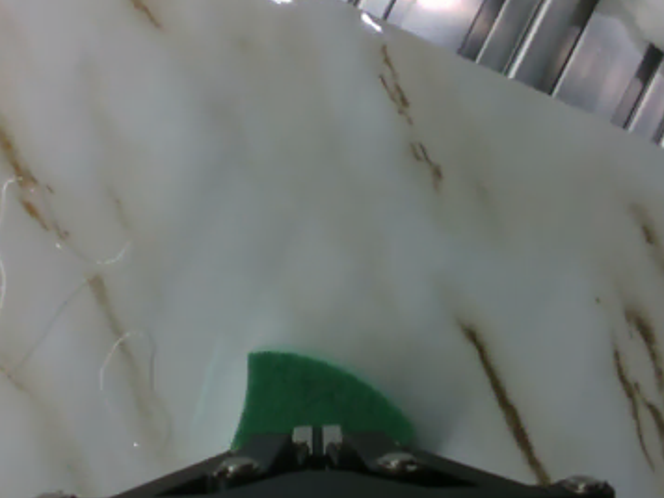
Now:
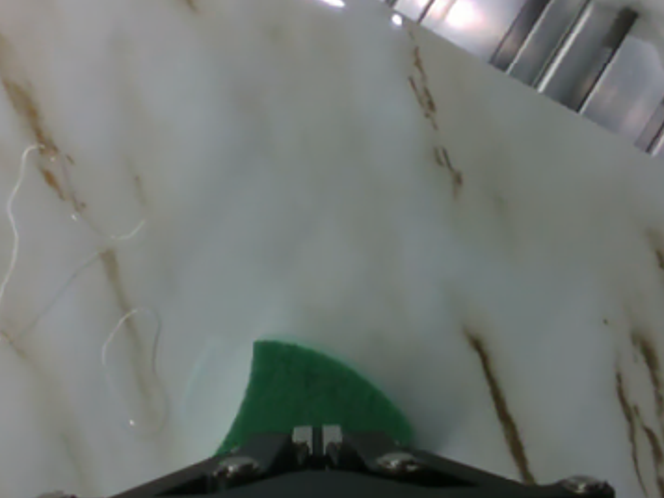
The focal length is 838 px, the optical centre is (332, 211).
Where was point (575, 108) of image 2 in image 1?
[548, 91]
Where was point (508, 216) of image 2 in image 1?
[491, 204]
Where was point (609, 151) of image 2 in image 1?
[586, 130]
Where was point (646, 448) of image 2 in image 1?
[650, 423]
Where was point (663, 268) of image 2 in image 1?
[650, 242]
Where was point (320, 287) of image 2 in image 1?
[310, 292]
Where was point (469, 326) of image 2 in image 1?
[463, 319]
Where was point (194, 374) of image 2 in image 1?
[192, 391]
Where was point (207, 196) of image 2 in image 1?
[189, 212]
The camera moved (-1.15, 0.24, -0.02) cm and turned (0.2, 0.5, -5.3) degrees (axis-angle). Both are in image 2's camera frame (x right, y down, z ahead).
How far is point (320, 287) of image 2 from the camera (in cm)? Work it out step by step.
Match in image 1: (310, 292)
Lens distortion: small
With the camera's turn undone = (310, 292) rotated by (-0.2, -0.5, 5.3) degrees = (295, 292)
Shift in x = 295 − 320 = -25 px
Pixels from centre = 295 − 332 = -37 px
Depth = (focal length × move right − pixels from centre × move ahead) / shift = (838 × (-1.15) − (-37) × (-0.02)) / (-25) = (-963.7 − 0.74) / (-25) = -964.44 / (-25) = 38.6 cm
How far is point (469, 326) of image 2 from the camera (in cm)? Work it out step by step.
Match in image 1: (463, 319)
Lens distortion: small
With the camera's turn undone = (463, 319) rotated by (-0.2, -0.5, 5.3) degrees = (445, 333)
Shift in x = 445 − 469 = -24 px
Pixels from centre = 445 − 332 = 113 px
Depth = (focal length × move right − pixels from centre × move ahead) / shift = (838 × (-1.15) − 113 × (-0.02)) / (-24) = (-963.7 − (-2.26)) / (-24) = -961.44 / (-24) = 40.1 cm
